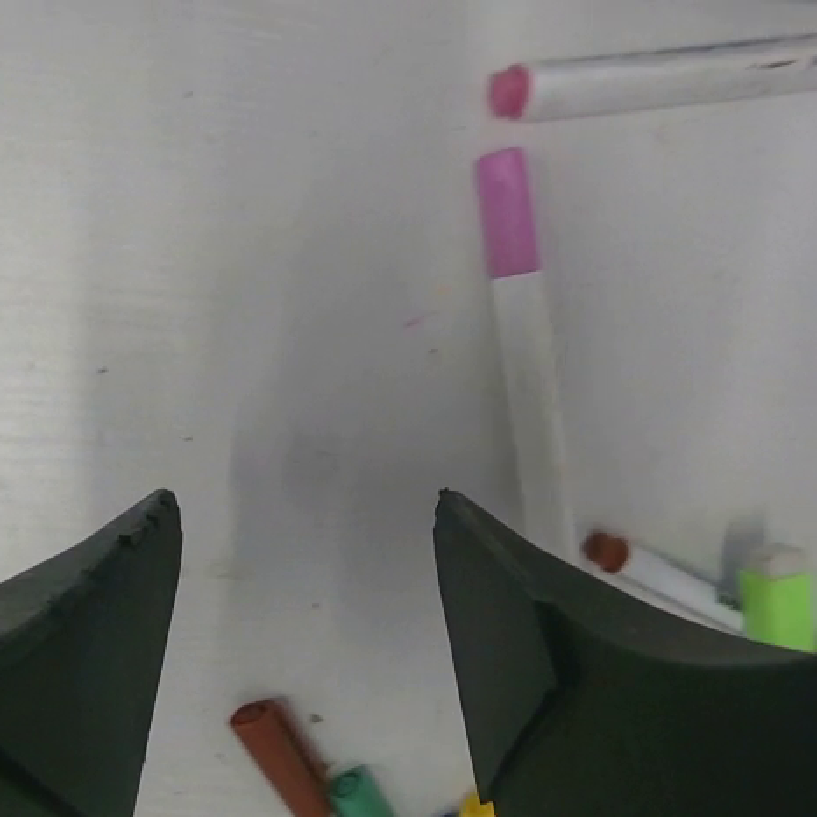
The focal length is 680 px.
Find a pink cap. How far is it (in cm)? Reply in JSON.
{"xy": [500, 170], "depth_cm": 16.6}
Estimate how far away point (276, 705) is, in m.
0.192
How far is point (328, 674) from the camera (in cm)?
19.5
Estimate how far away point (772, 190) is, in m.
0.180
